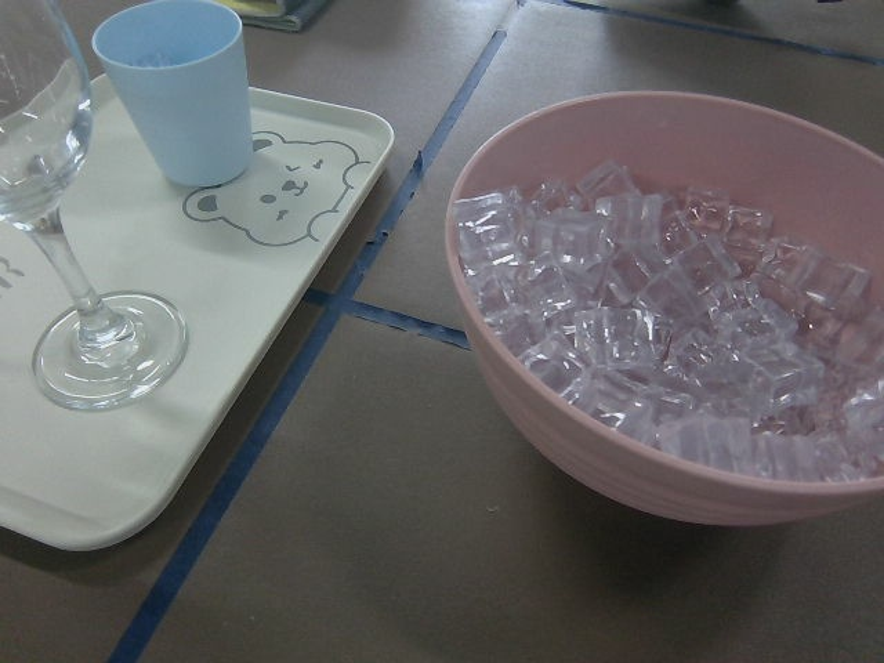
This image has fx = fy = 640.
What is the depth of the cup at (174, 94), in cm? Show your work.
True size ≈ 6.6 cm
Opposite edges: (121, 100), (247, 86)
Size in the image = sqrt((247 - 121)^2 + (100 - 86)^2) = 127 px
Distance from the camera = focal length * true size / size in the image = 640 * 6.6 / 127 = 33.3 cm
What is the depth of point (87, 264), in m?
0.347
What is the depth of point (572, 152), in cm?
29.8
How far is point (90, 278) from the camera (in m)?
0.340
